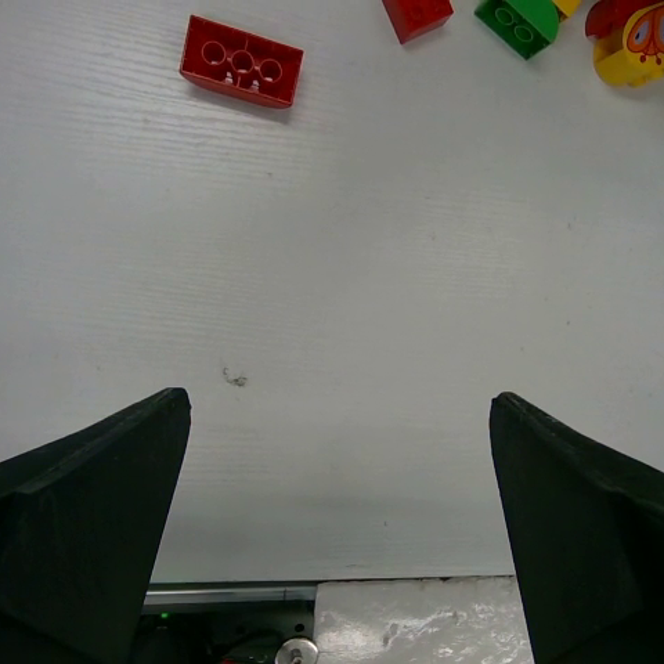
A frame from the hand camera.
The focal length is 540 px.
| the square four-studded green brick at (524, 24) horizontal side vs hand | right |
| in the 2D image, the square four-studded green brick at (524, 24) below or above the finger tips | above |
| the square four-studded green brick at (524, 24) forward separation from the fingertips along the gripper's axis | 0.277 meters |
